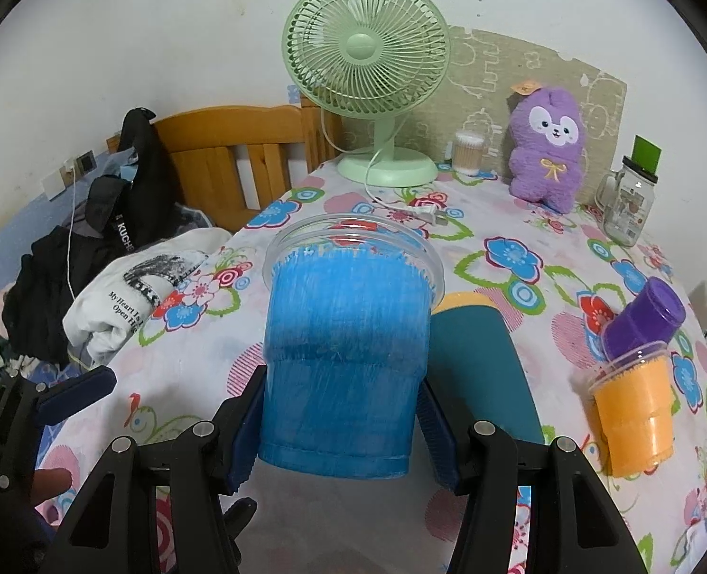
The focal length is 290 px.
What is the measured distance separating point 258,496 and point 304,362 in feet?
0.395

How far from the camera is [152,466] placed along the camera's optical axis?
56 millimetres

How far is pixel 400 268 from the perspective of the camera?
93mm

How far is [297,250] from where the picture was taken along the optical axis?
0.098m

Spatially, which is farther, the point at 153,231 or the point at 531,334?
the point at 153,231

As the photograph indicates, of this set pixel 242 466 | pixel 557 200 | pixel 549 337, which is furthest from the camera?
pixel 557 200

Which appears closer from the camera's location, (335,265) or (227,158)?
(335,265)

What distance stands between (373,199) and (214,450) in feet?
1.225

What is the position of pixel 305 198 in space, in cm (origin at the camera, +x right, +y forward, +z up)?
(-6.7, 40.2, 12.7)

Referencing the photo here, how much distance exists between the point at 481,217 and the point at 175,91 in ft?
2.747

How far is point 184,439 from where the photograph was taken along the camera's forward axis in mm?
65

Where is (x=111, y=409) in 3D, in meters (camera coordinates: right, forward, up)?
(-0.197, 0.162, -0.098)

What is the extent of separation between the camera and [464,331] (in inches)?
6.06

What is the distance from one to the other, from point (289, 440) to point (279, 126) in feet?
2.065

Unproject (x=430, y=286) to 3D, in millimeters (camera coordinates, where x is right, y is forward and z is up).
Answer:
(28, 104, 0)

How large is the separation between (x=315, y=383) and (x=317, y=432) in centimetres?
1.4

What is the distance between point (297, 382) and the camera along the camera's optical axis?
0.080 meters

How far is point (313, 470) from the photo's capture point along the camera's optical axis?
68 mm

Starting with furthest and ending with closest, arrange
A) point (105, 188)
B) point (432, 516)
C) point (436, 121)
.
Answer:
point (105, 188)
point (436, 121)
point (432, 516)

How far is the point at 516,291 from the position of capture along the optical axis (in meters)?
0.255

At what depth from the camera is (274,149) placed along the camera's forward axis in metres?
0.596

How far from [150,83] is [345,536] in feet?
3.501

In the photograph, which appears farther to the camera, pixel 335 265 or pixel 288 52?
pixel 288 52
